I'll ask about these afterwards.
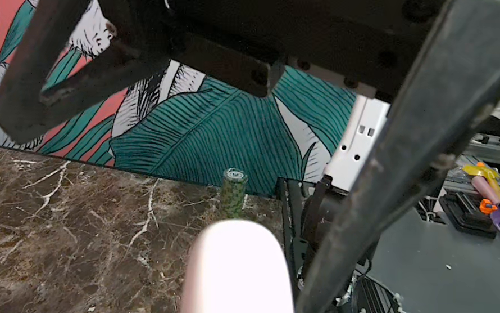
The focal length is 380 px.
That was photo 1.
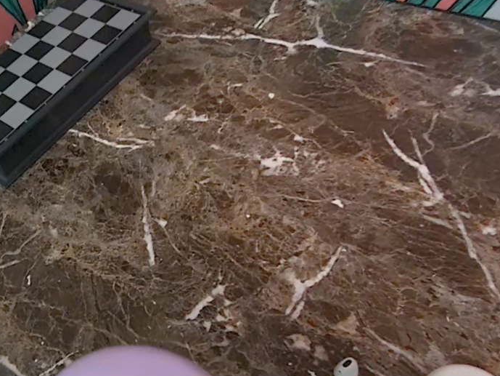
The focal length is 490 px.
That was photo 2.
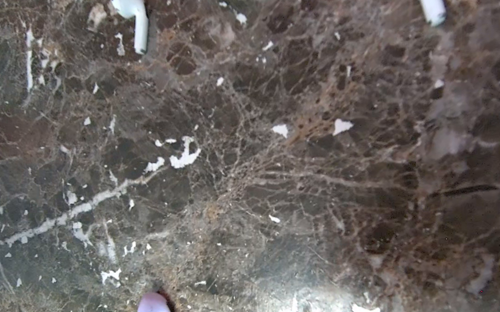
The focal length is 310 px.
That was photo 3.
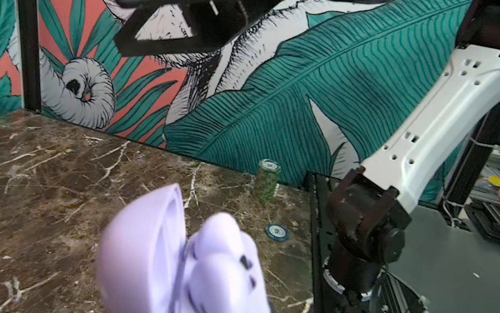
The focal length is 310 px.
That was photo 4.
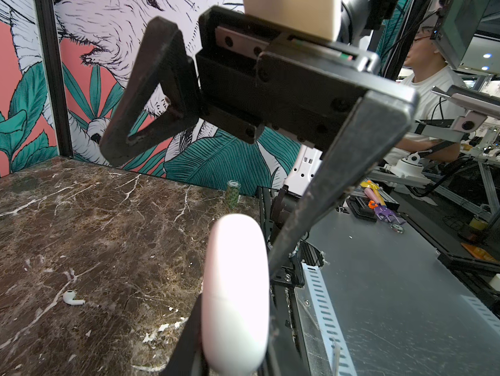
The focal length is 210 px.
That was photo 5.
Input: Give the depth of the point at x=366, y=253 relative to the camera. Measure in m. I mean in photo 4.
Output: The point at x=366, y=253 sits about 0.391 m away.
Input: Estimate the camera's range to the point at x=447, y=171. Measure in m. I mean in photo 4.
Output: About 0.712 m.
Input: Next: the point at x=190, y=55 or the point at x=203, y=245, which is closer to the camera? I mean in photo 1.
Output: The point at x=203, y=245.
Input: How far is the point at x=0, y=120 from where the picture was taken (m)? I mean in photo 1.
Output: Depth: 0.108 m.
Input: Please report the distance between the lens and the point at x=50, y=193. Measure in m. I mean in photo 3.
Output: About 0.228 m from the camera.
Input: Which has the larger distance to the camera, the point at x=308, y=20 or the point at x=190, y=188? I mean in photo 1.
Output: I think the point at x=190, y=188.
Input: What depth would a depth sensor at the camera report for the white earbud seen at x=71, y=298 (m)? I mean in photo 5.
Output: 0.306 m or so.
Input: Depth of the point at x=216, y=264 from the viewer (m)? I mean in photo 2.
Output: Maybe 0.402 m.
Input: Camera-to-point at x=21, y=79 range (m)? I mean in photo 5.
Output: Somewhere near 0.544 m.
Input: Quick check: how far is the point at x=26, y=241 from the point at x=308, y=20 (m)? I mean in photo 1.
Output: roughly 0.508 m
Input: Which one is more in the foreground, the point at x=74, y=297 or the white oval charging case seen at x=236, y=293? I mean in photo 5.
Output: The white oval charging case seen at x=236, y=293 is nearer.
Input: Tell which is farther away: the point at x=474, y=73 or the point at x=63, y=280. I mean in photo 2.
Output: That would be the point at x=474, y=73.
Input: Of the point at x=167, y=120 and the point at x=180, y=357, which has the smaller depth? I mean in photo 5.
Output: The point at x=180, y=357, it seems.
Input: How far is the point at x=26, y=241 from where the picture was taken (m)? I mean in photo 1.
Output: Around 0.494 m.
